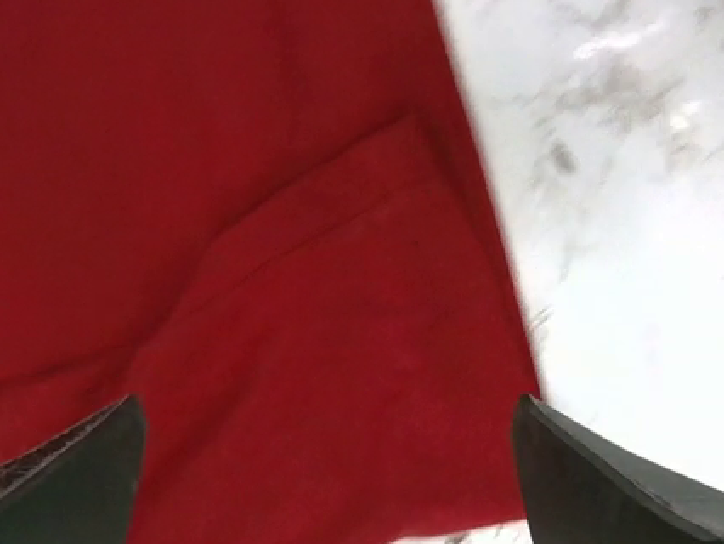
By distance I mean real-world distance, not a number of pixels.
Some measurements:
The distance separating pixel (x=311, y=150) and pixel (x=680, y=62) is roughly 12.8cm.
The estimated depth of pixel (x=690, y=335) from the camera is 24.5cm.
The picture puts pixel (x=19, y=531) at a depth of 8.6cm.
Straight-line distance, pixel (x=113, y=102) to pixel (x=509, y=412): 18.0cm.
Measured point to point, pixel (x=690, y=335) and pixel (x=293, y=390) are 14.7cm apart.
